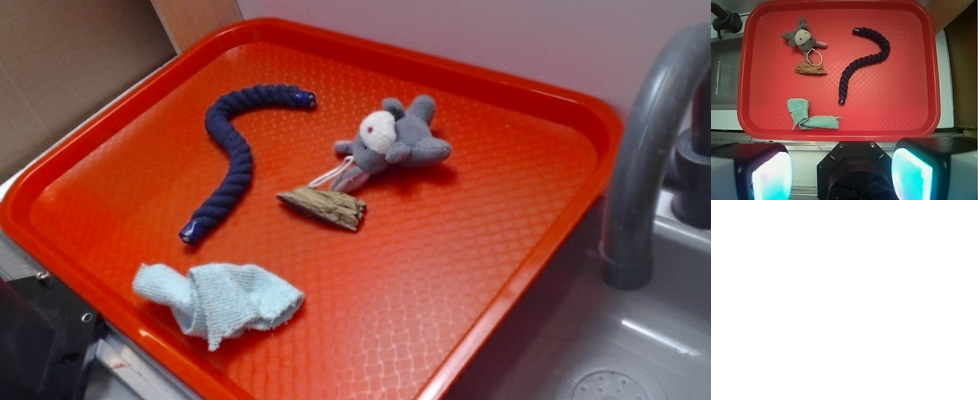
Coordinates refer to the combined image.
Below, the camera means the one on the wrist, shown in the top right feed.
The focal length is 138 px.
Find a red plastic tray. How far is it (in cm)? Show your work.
Pixel: (899, 108)
Edges: (740, 71), (937, 70)
Span in pixels = sqrt((937 - 740)**2 + (71 - 70)**2) = 197 px
Real span ~ 42.3 cm
Depth = focal length * real span / span in pixels = 138 * 42.3 / 197 = 29.6 cm
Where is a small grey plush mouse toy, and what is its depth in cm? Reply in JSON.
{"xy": [804, 39], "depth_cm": 26.5}
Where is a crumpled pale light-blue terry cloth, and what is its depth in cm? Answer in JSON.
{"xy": [800, 111], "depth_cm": 26.5}
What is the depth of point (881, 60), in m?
0.29
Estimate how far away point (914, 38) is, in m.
0.30
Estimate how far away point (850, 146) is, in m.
0.27
